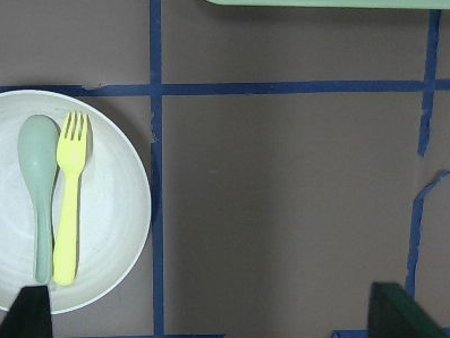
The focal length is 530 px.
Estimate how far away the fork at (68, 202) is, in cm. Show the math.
Actual size ≈ 15.6 cm
Opposite edges: (64, 285), (74, 112)
Size in pixels = √((74 - 64)² + (285 - 112)²) = 173 px
Depth = focal length · actual size / size in pixels = 530 · 15.6 / 173 = 47.8 cm
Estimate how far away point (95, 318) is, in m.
0.506
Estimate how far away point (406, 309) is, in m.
0.126
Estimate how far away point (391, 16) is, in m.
0.448
